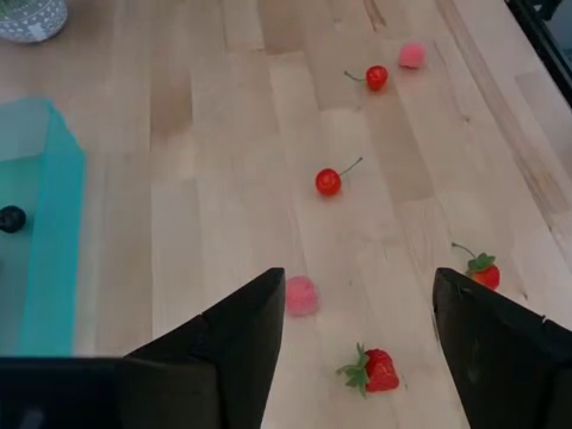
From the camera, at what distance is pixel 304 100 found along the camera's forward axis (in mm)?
445

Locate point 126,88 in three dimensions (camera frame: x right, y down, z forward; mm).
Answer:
(-187, -149, 477)

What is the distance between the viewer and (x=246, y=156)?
1.368 feet

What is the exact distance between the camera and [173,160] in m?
0.42

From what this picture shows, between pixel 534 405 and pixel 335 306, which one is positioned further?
pixel 335 306

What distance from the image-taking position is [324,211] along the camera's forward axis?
1.241 ft

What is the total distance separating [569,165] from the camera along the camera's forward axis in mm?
373

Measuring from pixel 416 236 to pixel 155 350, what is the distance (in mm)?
326

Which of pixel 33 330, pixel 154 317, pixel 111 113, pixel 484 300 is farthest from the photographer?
pixel 111 113

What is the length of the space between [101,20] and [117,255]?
34.5 centimetres

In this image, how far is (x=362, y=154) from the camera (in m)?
0.40

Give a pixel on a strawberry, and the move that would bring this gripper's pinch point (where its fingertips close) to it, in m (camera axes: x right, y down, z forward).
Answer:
(373, 370), offset (0.045, 0.098, 0.178)

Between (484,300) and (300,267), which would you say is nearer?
(484,300)

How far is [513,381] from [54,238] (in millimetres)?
372

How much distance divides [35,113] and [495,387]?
0.46 m

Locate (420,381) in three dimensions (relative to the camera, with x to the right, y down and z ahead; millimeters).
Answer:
(109, 136, 300)

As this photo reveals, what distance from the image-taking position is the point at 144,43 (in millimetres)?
510

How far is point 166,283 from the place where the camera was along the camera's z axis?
1.189 feet
